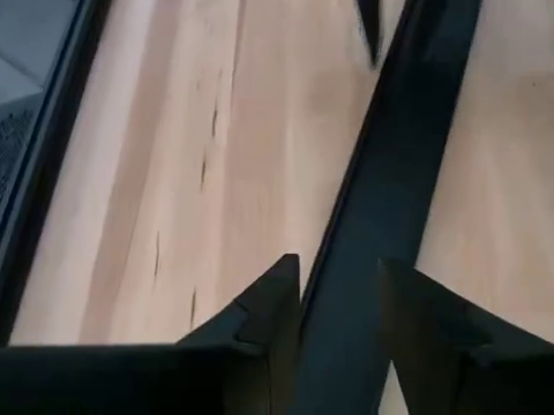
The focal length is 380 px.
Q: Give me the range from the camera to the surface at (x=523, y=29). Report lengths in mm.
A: 240
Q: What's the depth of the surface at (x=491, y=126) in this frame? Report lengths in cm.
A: 21.8
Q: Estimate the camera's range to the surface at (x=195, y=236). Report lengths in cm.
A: 24.6
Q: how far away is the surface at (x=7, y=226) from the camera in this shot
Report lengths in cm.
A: 27.8
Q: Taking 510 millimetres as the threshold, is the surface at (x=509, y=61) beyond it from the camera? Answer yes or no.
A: no
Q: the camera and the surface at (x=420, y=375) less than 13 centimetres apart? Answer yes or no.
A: yes
